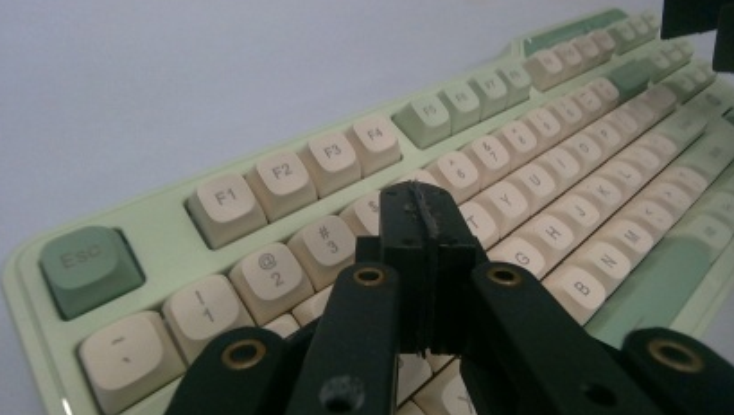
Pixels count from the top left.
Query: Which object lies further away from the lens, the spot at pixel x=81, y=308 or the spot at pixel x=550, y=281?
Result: The spot at pixel x=550, y=281 is further away.
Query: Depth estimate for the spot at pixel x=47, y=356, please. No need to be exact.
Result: Its depth is about 9 cm.
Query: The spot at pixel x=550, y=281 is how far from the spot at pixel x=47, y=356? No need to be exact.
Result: Estimated: 14 cm.
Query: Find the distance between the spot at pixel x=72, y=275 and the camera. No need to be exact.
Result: Roughly 9 cm from the viewpoint.
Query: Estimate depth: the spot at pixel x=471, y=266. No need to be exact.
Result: Depth: 8 cm.
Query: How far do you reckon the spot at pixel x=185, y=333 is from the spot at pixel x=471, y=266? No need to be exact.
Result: Roughly 7 cm.
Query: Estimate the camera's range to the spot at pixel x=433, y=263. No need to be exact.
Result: 8 cm or so.
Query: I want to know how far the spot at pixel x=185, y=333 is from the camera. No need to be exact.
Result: That's 9 cm.
